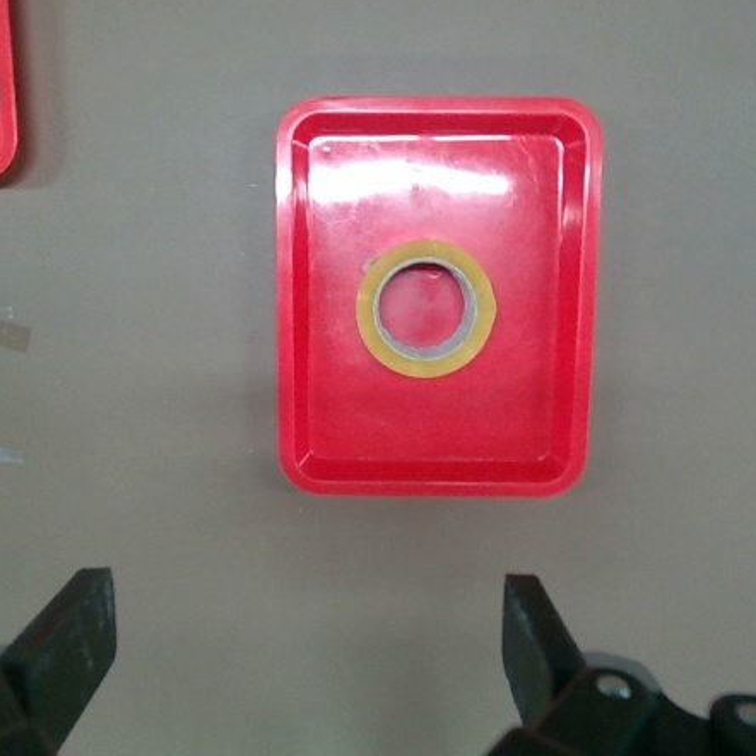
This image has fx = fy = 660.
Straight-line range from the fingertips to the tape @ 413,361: 14.9 inches.
